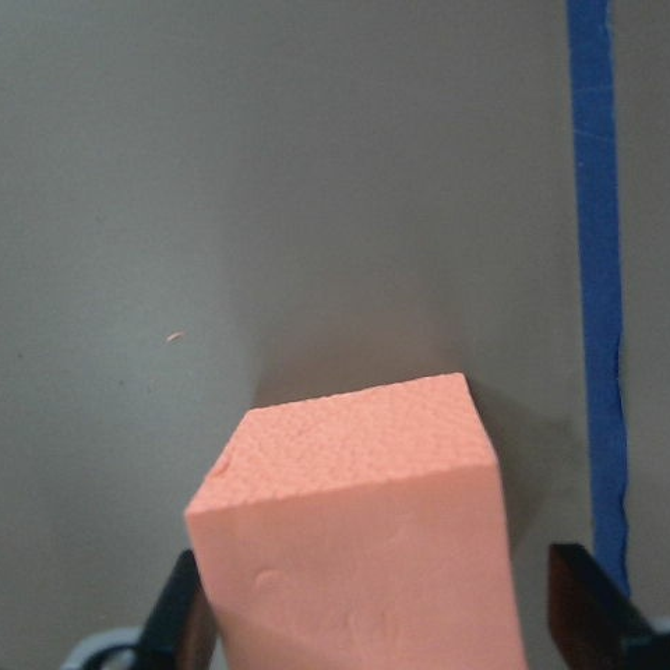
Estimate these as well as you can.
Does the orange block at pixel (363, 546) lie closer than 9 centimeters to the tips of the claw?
Yep.
